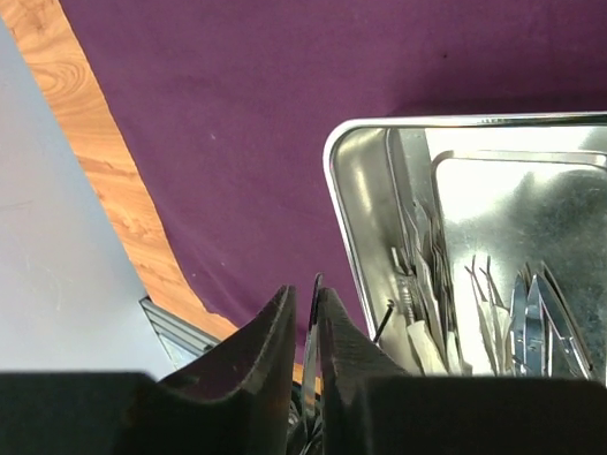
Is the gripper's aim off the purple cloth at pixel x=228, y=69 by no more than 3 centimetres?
nope
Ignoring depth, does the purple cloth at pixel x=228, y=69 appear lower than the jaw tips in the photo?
nope
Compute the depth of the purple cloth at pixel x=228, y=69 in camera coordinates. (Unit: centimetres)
30.5 centimetres
